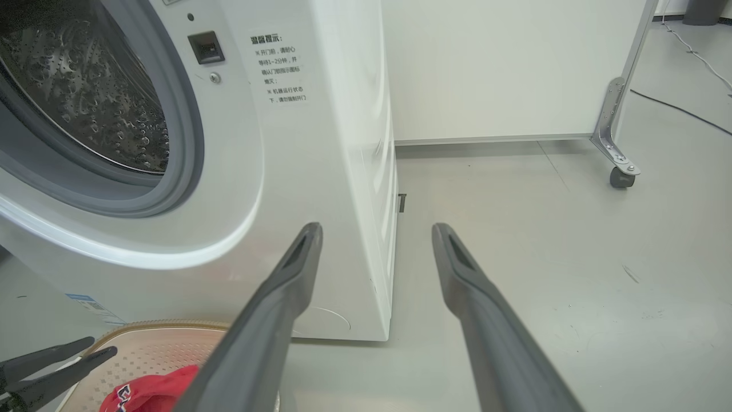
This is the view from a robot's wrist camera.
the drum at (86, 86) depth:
0.457 m.
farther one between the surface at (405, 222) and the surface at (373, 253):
The surface at (405, 222).
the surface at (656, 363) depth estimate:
0.383 m.
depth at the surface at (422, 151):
0.955 m.
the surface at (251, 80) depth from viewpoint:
0.193 m.
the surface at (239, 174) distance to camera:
0.271 m.
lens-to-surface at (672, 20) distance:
1.867 m.
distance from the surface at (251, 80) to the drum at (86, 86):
0.487 m.
